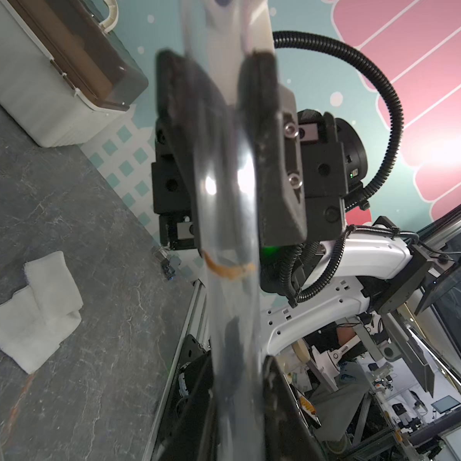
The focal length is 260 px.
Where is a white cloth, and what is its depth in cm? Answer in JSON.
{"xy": [28, 325], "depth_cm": 28.3}
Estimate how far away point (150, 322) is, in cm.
46.4
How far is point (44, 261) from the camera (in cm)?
31.7
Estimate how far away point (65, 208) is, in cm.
44.8
